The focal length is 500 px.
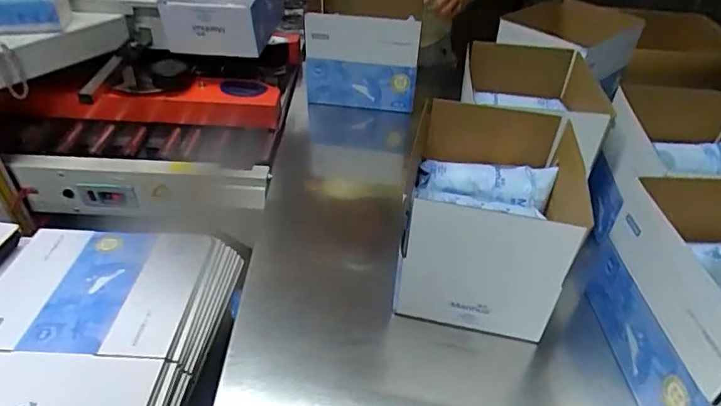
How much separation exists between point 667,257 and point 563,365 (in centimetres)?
31.2

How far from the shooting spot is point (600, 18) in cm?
115.1

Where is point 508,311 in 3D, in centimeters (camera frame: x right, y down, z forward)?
(18.8, 13.8, 63.1)

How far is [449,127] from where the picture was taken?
2.412ft

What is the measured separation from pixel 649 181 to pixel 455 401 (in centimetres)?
41.7

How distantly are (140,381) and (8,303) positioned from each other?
239 millimetres

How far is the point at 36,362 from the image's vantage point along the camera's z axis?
0.655m

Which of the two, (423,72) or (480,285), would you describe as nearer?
(480,285)

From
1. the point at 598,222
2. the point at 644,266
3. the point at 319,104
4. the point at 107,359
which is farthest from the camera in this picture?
the point at 319,104

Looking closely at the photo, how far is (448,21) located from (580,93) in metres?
0.403

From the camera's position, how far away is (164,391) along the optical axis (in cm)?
66.3

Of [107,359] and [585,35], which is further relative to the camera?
[585,35]

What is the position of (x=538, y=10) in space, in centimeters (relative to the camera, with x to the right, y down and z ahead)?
(39.8, -43.0, 110.8)

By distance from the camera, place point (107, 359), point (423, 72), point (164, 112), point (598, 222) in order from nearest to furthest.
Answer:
point (107, 359), point (598, 222), point (164, 112), point (423, 72)

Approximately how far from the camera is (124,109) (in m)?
0.974

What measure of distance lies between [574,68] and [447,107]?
302 millimetres

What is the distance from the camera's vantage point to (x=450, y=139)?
75.1cm

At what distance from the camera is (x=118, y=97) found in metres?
0.951

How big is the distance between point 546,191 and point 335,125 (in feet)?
1.836

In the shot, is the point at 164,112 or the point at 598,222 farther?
the point at 164,112

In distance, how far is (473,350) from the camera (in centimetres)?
68.7

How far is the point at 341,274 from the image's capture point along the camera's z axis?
5.774 feet

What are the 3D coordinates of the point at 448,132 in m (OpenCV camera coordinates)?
(0.132, -0.105, 0.742)
